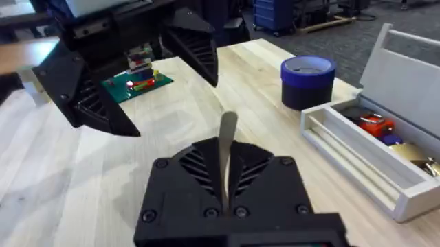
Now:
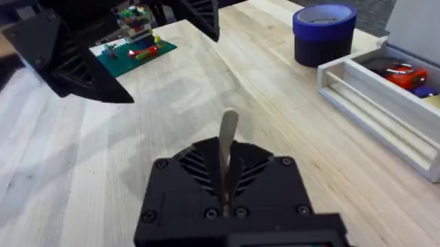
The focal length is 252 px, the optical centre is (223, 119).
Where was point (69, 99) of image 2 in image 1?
[66, 123]
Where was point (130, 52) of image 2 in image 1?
[130, 83]
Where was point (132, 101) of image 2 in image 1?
[138, 135]
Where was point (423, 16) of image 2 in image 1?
[389, 76]
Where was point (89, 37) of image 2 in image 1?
[103, 74]
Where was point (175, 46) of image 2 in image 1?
[172, 80]
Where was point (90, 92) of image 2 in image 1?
[103, 125]
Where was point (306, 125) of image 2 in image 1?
hidden
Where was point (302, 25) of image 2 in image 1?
[289, 73]
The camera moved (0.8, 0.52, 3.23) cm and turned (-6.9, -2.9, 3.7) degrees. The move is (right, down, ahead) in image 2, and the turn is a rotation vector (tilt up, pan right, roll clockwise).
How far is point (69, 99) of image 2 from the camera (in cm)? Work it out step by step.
In image 1: (66, 123)
Lens distortion: small
With the camera's turn undone = (66, 123) rotated by (6.9, 2.9, -3.7) degrees = (82, 102)
Disparity in x = 82 - 69 = 13 px
Pixels from centre = 82 - 223 = -141 px
Depth = (focal length × move right - pixels from centre × move ahead) / disparity = (252 × 0.8 - (-141) × 3.23) / 13 = (201.6 - (-455.43)) / 13 = 657.03 / 13 = 50.5 cm
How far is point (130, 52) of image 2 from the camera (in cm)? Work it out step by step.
In image 1: (130, 83)
Lens distortion: small
With the camera's turn undone = (130, 83) rotated by (6.9, 2.9, -3.7) degrees = (139, 58)
Disparity in x = 139 - 130 = 9 px, too small to triangulate
Depth by eye ≈ 57.6 cm
